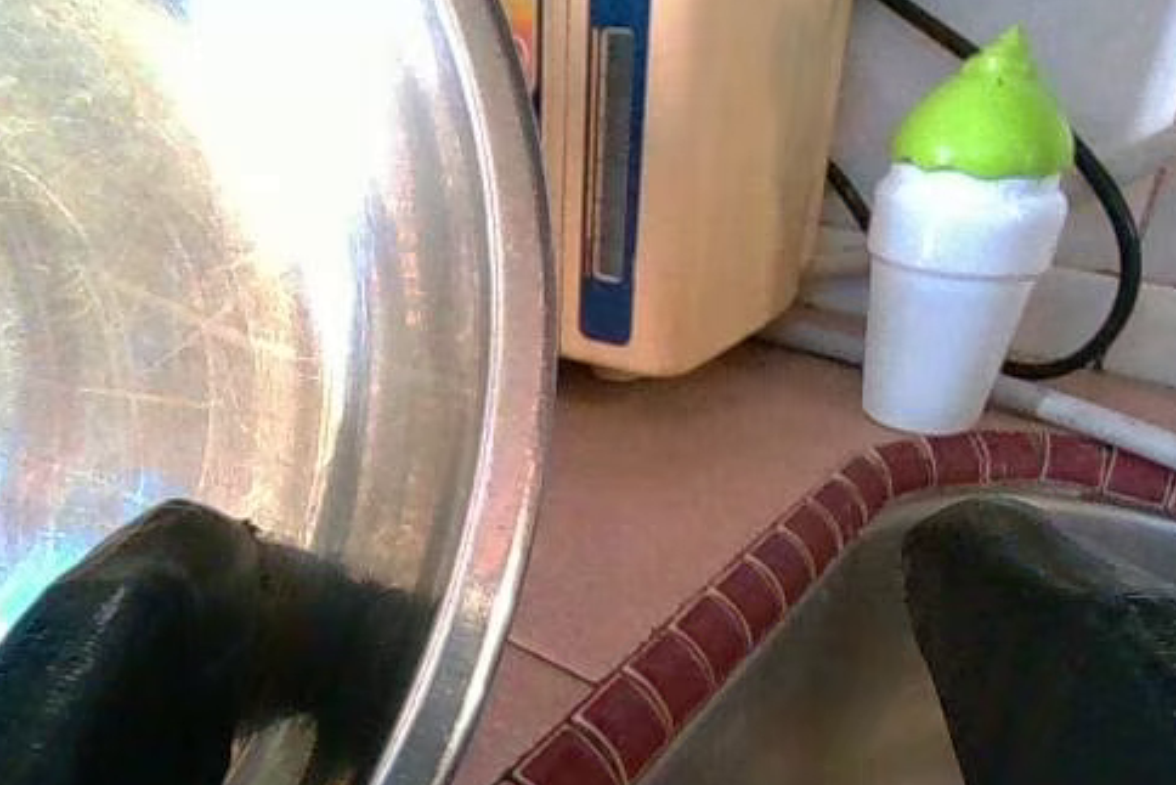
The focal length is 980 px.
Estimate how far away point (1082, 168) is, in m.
0.33
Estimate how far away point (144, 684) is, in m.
0.07
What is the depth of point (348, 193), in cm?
10.5
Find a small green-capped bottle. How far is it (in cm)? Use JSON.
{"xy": [973, 232], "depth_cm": 27.7}
